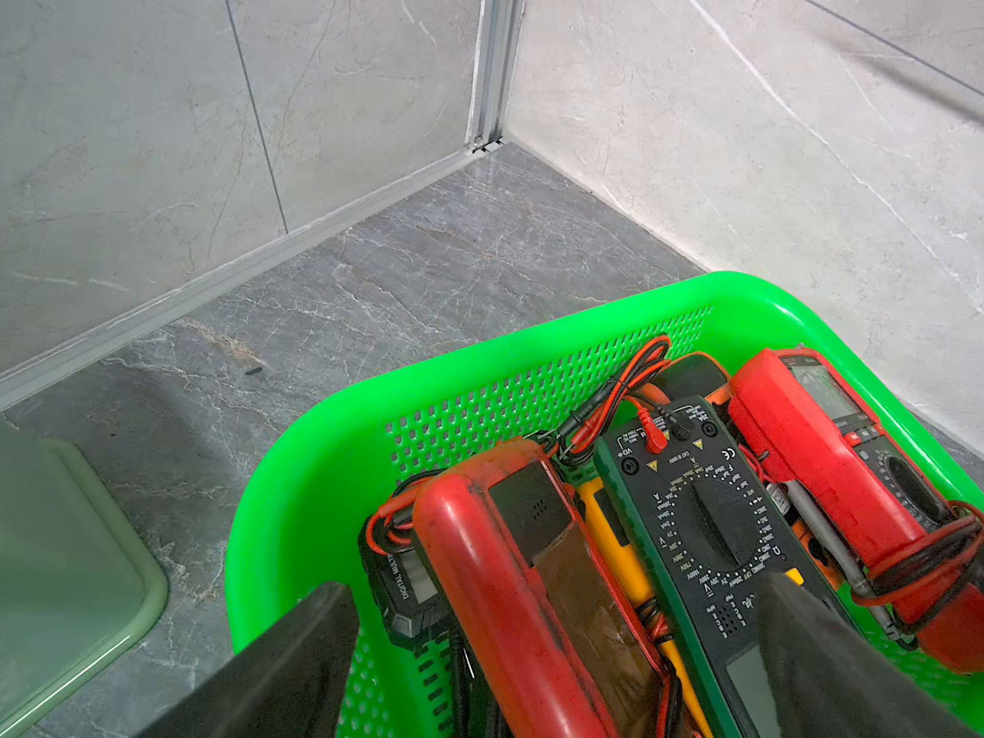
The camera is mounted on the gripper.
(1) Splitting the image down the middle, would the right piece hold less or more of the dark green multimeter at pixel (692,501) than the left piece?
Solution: More.
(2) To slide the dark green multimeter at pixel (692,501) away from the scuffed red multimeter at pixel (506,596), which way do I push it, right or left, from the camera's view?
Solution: Right.
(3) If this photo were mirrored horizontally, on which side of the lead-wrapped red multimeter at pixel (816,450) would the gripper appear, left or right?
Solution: Right.
